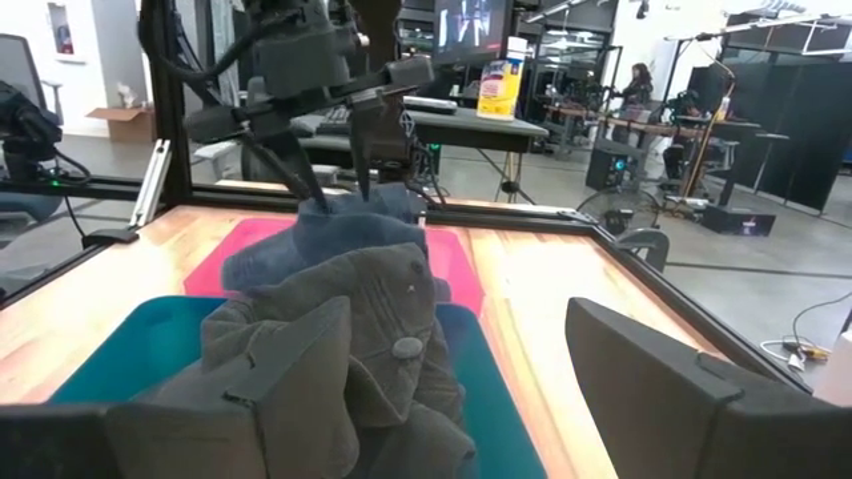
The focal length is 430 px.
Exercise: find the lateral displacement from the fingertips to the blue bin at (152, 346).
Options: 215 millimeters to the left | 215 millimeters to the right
215 millimeters to the left
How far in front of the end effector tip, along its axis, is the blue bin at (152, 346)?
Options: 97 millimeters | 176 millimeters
176 millimeters
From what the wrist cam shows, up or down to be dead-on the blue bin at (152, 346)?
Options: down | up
down
